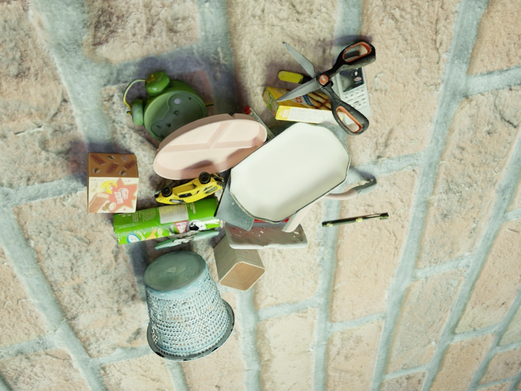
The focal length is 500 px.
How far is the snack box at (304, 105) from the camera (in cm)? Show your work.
Edges: (264, 102), (331, 110)
Actual size across the line of sight ≈ 13.1 cm
Size in the image = √((331 - 264)² + (110 - 102)²) = 67 px
Distance from the camera = focal length × actual size / size in the image = 500 × 13.1 / 67 = 97.8 cm
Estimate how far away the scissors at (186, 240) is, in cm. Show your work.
Edges: (154, 246), (219, 231)
Actual size across the line of sight ≈ 15.3 cm
Size in the image = √((219 - 154)² + (246 - 231)²) = 67 px
Distance from the camera = focal length × actual size / size in the image = 500 × 15.3 / 67 = 114.2 cm
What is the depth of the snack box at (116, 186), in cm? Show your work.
Edges: (112, 153), (112, 213)
Actual size across the line of sight ≈ 12.0 cm
Size in the image = 213 - 153 = 60 px
Distance from the camera = focal length × actual size / size in the image = 500 × 12.0 / 60 = 100.0 cm
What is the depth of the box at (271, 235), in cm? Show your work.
Edges: (226, 236), (305, 234)
Actual size across the line of sight ≈ 18.4 cm
Size in the image = √((305 - 226)² + (236 - 234)²) = 79 px
Distance from the camera = focal length × actual size / size in the image = 500 × 18.4 / 79 = 116.5 cm
